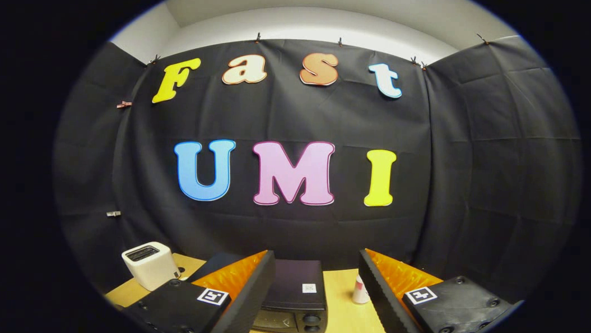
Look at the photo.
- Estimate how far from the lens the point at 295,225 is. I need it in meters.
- 0.784 m.
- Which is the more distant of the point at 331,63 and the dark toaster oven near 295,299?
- The point at 331,63.
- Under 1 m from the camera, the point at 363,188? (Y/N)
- Y.
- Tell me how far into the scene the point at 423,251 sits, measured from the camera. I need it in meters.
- 0.762 m.
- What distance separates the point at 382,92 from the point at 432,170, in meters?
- 0.560 m.
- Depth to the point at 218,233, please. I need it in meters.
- 0.774 m.
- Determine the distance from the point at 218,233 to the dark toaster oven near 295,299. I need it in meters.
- 0.624 m.
